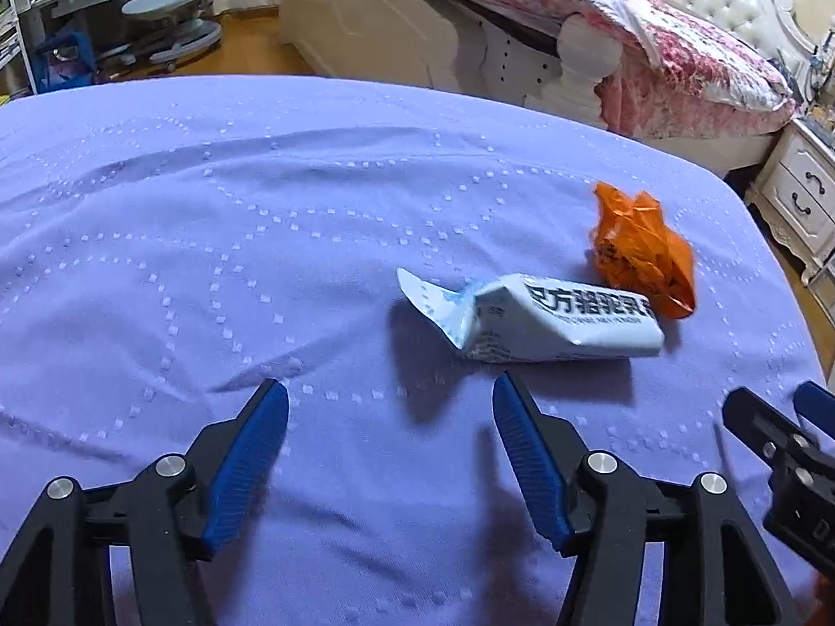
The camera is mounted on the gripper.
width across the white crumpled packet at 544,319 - 29 mm.
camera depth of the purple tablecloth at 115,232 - 160 mm.
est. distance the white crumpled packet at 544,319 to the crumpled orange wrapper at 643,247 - 58 mm.
